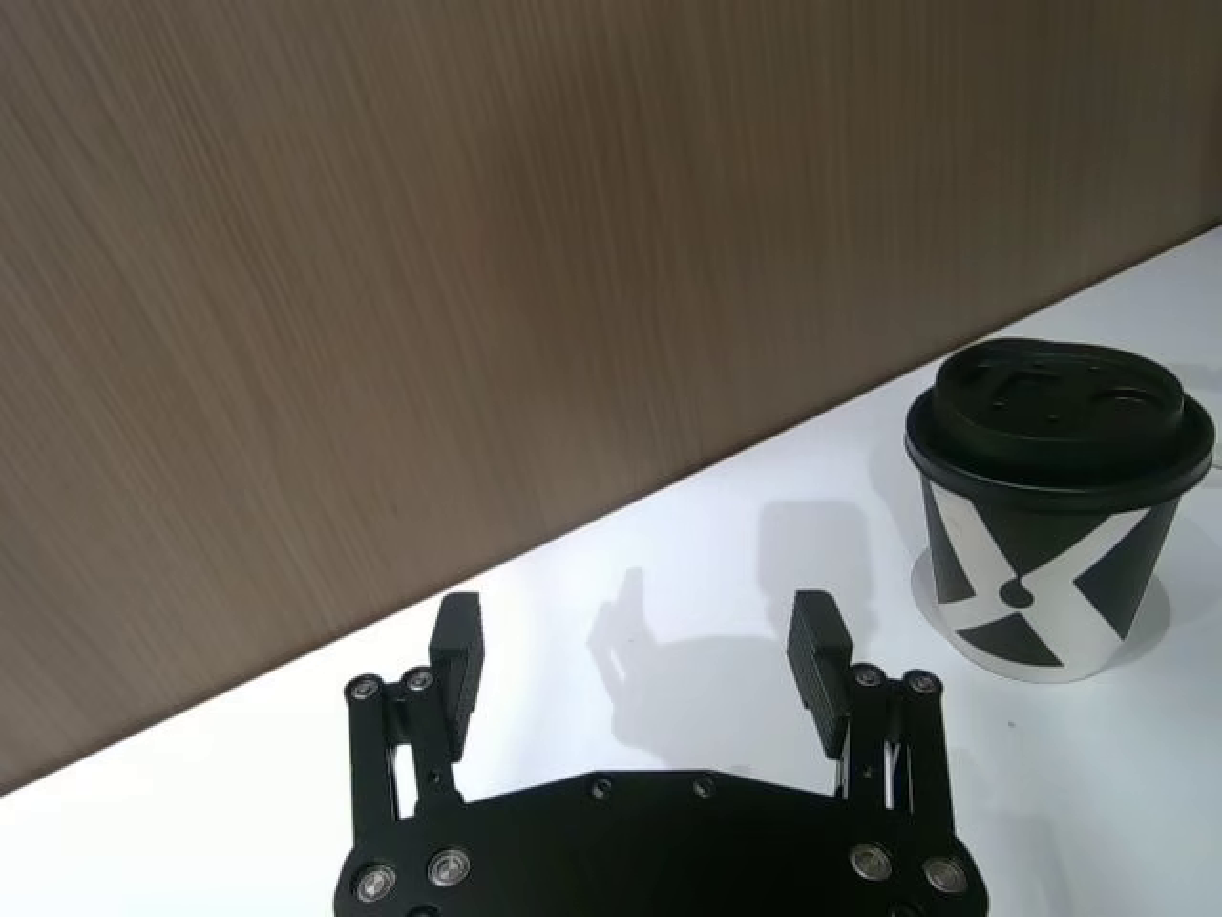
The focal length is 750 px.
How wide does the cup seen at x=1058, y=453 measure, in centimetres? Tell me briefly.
The estimated width of the cup seen at x=1058, y=453 is 8.4 cm.

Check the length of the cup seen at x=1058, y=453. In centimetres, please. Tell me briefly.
End to end, the cup seen at x=1058, y=453 spans about 11.8 cm.

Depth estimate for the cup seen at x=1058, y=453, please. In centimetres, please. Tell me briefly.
Measured from the camera, the cup seen at x=1058, y=453 is 21.4 cm away.

